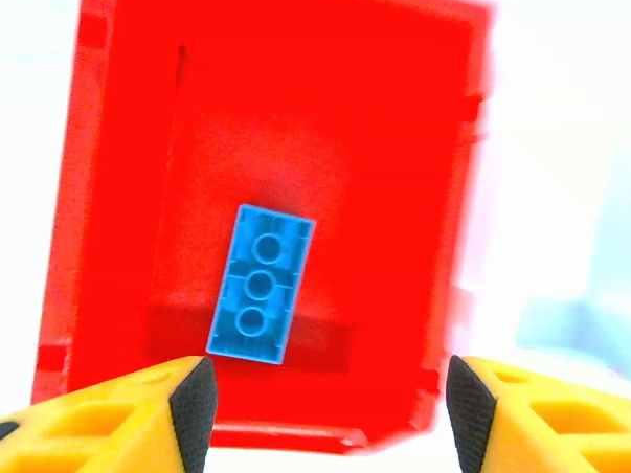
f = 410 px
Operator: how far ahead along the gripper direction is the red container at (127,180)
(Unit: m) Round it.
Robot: Roughly 0.06 m
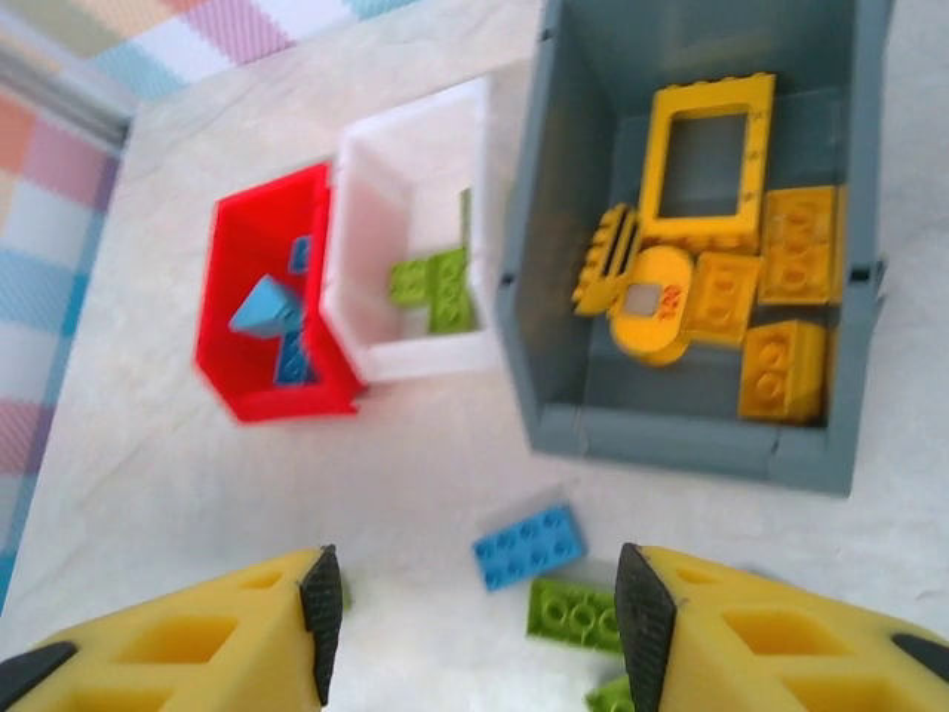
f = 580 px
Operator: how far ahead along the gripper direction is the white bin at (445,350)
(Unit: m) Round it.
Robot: Roughly 0.27 m
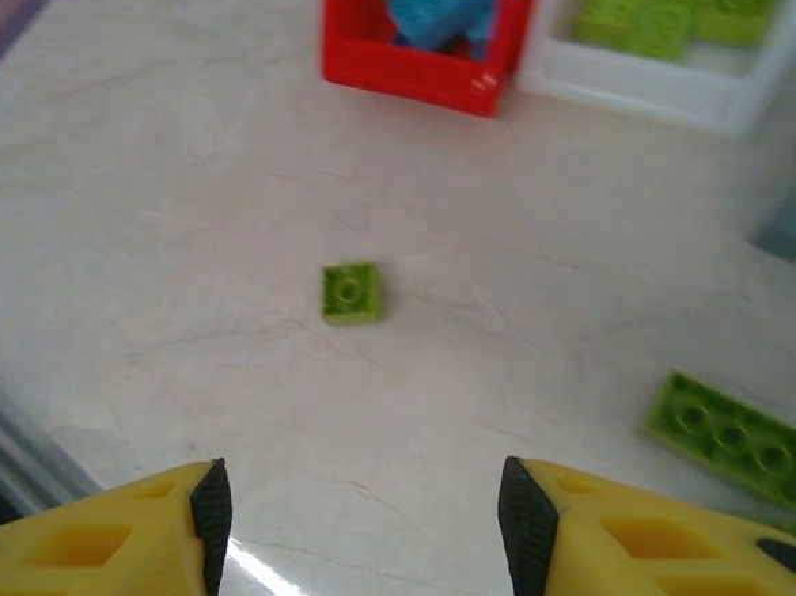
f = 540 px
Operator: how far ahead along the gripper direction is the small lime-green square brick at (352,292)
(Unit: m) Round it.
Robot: Roughly 0.21 m
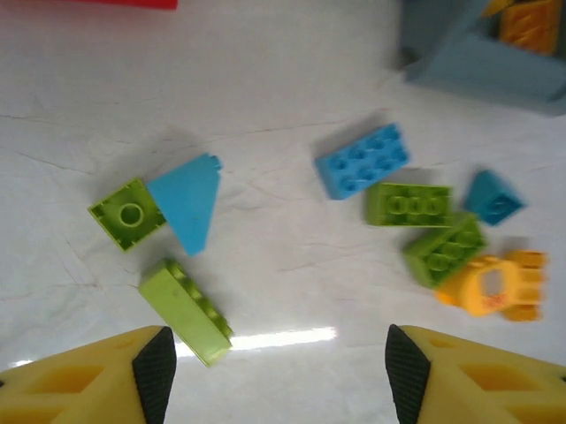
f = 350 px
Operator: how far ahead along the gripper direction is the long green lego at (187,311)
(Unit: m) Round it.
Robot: Roughly 0.09 m
